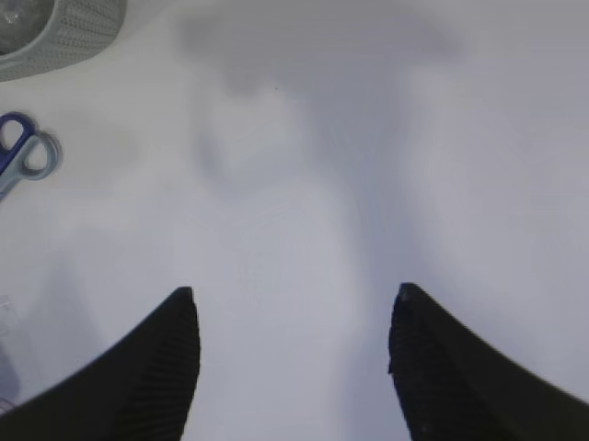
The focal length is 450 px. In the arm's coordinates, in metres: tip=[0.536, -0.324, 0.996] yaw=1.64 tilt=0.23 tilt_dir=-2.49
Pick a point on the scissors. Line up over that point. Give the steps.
Scissors: at (15, 169)
Where the gripper would land: (323, 174)
Offset right in the picture ≈ -0.223 m
Offset up in the picture ≈ -0.001 m
Picture right, in the arm's axes = (cos(yaw), sin(yaw)) = (cos(1.64), sin(1.64)) = (-0.069, 0.998)
Picture up, in the arm's axes = (-sin(yaw), cos(yaw)) = (-0.998, -0.069)
Move = offset right × picture right + offset up × picture up = -0.223 × (-0.069, 0.998) + (-0.001) × (-0.998, -0.069) = (0.016, -0.222) m
Goal = tip + move = (0.536, -0.324) + (0.016, -0.222) = (0.552, -0.546) m
Length of the move = √(0.016² + (-0.222)²) = 0.223 m
Lined up already (within 0.02 m)? 0.223 ≥ 0.02, so no
